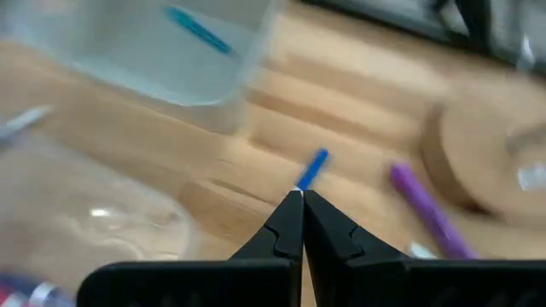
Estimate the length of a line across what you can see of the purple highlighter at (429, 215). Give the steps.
Physical size: about 1.9 cm
Edge pixels: (423, 220), (440, 207)
Apparent size = sqrt((440 - 423)^2 + (220 - 207)^2) = 21 px
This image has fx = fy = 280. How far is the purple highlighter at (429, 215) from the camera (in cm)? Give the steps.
Depth = focal length * physical size / apparent size = 280 * 1.9 / 21 = 25.3 cm
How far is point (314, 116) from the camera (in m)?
0.285
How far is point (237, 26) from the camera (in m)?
0.303
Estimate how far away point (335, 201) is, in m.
0.262
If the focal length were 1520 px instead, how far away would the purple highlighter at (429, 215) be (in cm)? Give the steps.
Depth = focal length * physical size / apparent size = 1520 * 1.9 / 21 = 137.5 cm
